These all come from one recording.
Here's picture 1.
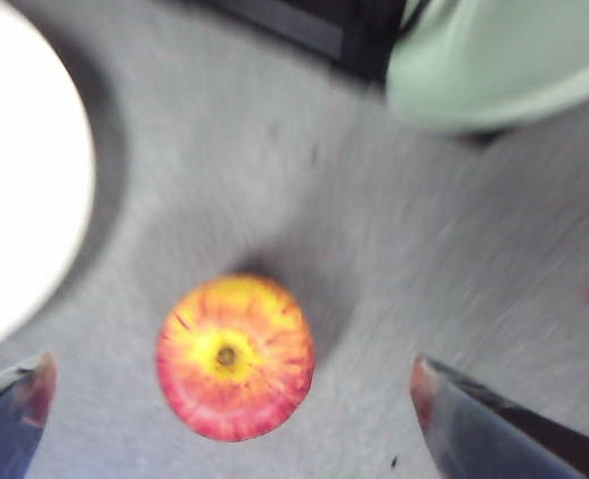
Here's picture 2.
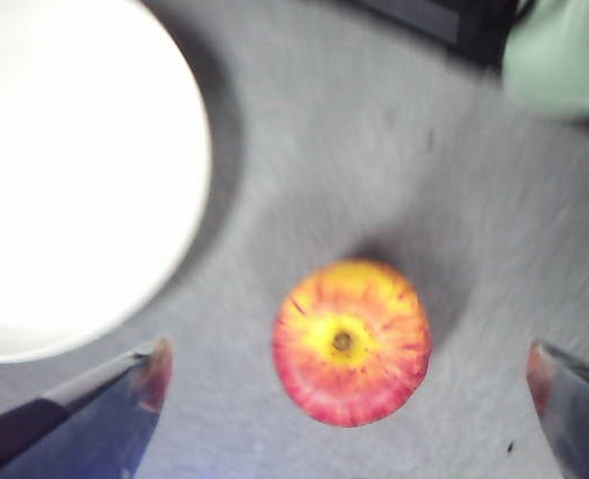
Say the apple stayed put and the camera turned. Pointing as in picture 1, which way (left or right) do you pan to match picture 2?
left
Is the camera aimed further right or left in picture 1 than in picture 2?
right
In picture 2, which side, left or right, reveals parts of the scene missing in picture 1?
left
